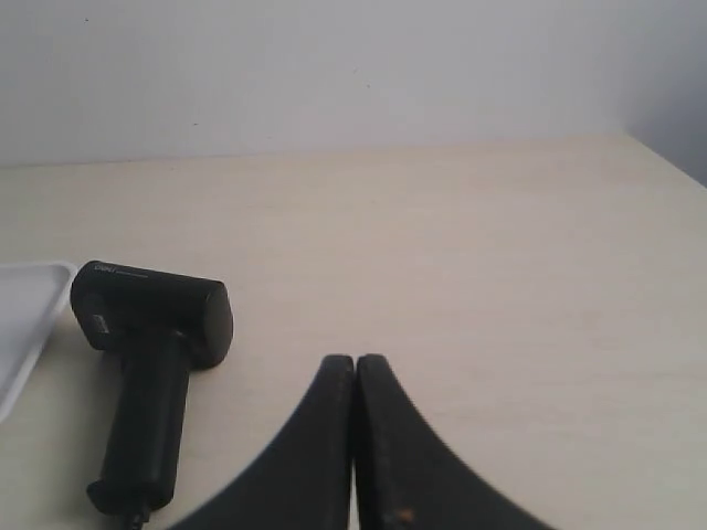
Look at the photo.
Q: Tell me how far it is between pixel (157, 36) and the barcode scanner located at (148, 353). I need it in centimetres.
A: 37.8 centimetres
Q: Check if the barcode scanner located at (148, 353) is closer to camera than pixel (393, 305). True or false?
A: true
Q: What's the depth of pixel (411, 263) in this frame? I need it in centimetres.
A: 47.4 centimetres
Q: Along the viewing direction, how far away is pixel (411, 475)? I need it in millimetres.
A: 73 millimetres
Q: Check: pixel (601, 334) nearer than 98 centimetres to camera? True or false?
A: true
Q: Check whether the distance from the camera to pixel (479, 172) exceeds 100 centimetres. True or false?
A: false
